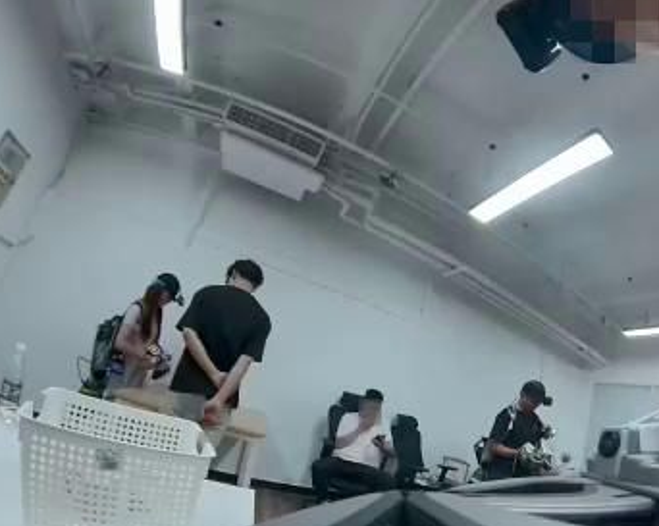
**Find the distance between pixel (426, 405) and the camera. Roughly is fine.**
2.95 m

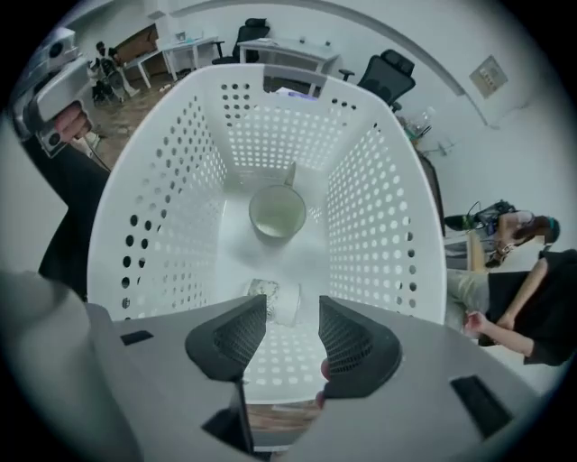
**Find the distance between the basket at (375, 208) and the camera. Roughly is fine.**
0.16 m

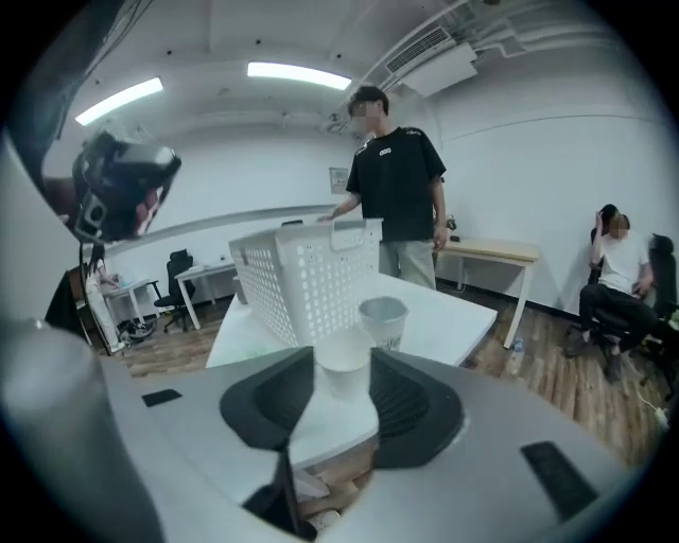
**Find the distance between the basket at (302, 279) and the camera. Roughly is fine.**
0.21 m

